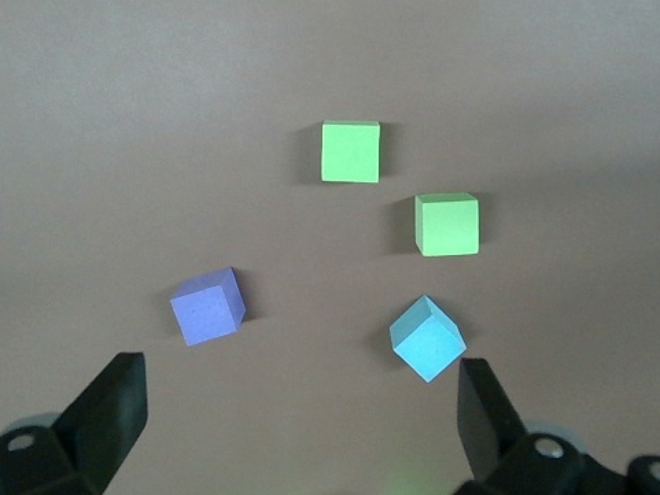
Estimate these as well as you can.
Determine if the end effector, advanced 19 centimeters along its pointing direction, would still be short of the green block seen at x=446, y=218.
(A) No
(B) Yes
B

Which way is the green block seen at x=446, y=218 from the gripper, left or right?
(A) right
(B) left
A

